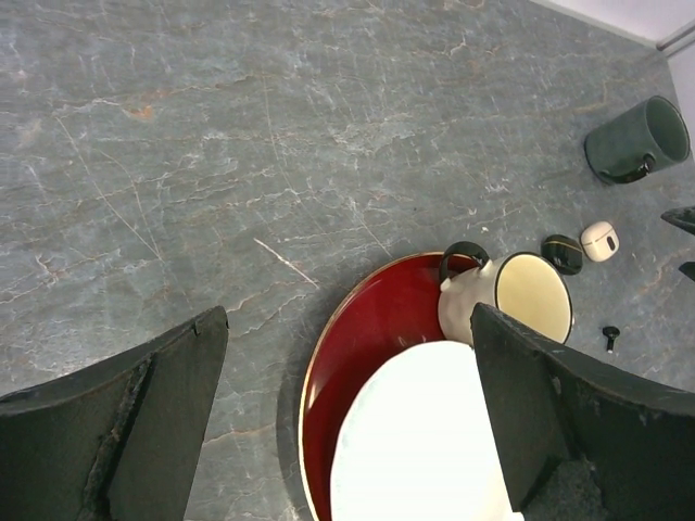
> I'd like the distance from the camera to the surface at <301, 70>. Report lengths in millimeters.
412 mm.
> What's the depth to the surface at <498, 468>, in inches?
15.0 in.
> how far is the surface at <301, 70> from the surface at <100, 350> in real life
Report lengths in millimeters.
302 mm.
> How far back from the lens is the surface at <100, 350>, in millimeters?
291 mm.
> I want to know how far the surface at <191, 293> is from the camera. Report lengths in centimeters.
32.5 cm.
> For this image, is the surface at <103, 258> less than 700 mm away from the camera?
Yes.
